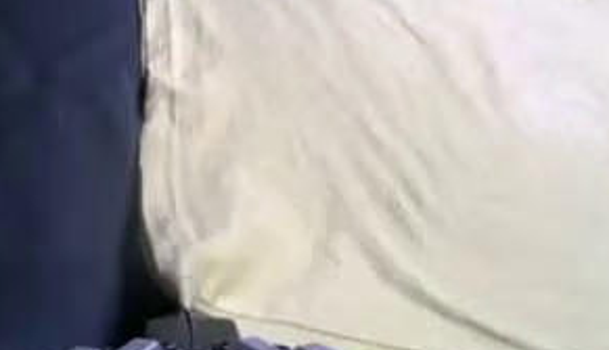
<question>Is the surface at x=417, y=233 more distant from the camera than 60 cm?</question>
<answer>no</answer>
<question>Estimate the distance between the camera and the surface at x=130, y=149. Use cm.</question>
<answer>33.4</answer>
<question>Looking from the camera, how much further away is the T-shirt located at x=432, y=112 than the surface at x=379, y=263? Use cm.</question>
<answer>10.9</answer>
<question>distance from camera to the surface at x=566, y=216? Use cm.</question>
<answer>40.9</answer>
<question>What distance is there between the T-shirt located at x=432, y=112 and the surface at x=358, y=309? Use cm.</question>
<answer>17.3</answer>
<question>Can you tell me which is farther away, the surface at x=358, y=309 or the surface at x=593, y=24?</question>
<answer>surface at x=593, y=24</answer>
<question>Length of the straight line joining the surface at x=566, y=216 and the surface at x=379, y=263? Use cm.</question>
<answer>13.0</answer>
